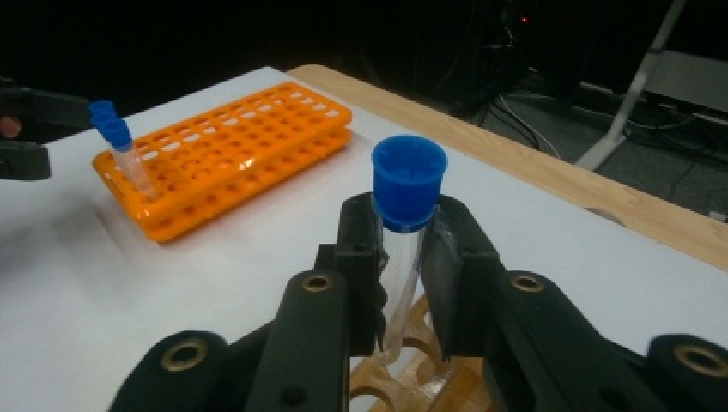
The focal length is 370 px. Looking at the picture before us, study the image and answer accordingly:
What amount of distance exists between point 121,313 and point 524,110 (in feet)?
6.17

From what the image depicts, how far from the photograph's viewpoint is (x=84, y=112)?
318 mm

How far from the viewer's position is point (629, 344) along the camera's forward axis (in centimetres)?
25.9

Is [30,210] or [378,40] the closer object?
[30,210]

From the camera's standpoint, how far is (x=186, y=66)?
3.594 feet

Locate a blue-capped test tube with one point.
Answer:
[400, 258]

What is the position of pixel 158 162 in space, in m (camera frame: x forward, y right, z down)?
(0.355, -0.195, -0.041)

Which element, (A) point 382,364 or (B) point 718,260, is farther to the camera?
(B) point 718,260

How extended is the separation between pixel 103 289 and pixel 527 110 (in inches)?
74.14

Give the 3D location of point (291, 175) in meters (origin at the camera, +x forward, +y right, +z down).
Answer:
(0.410, -0.079, -0.032)

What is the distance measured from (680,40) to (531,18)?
0.64 metres

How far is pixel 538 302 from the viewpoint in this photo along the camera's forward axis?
0.06 meters

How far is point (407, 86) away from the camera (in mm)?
1599

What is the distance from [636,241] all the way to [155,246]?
0.43m

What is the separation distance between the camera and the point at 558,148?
1.56 metres

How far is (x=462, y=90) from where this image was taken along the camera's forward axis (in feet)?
5.28

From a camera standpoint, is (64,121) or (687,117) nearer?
(64,121)

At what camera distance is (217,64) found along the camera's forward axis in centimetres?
118.0
